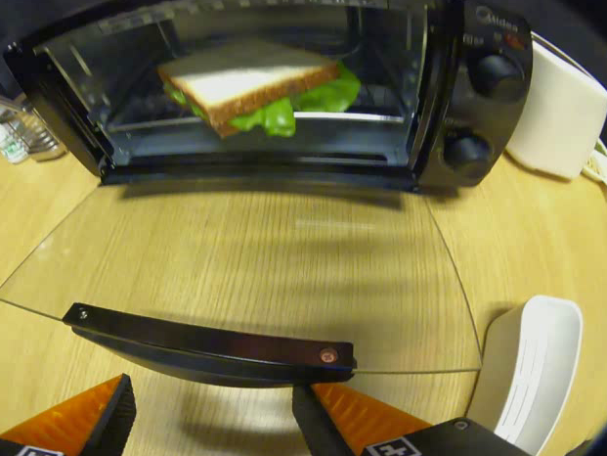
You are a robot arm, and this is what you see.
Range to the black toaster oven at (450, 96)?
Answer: 0.163 meters
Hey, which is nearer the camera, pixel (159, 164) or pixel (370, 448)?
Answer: pixel (370, 448)
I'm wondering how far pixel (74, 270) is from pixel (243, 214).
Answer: 0.147 meters
